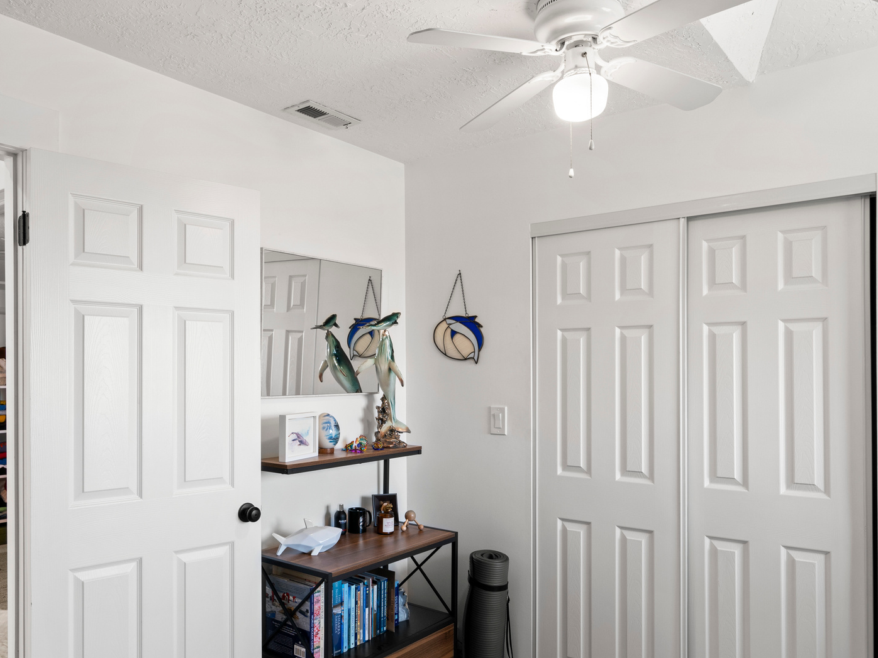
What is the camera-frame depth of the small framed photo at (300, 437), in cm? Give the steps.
Edge pixels: (297, 413), (297, 460)
Physical span across the line of sight ≈ 17.8 cm
Span in the image = 460 − 413 = 47 px
Focal length ≈ 710 px
Distance from the camera = focal length × physical span / span in the image = 710 × 17.8 / 47 = 268.9 cm
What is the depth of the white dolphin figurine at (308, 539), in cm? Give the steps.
Edge pixels: (273, 537), (341, 535)
Physical span across the line of sight ≈ 25.5 cm
Span in the image = √((341 − 273)² + (537 − 535)²) = 68 px
Distance from the camera = focal length × physical span / span in the image = 710 × 25.5 / 68 = 266.2 cm
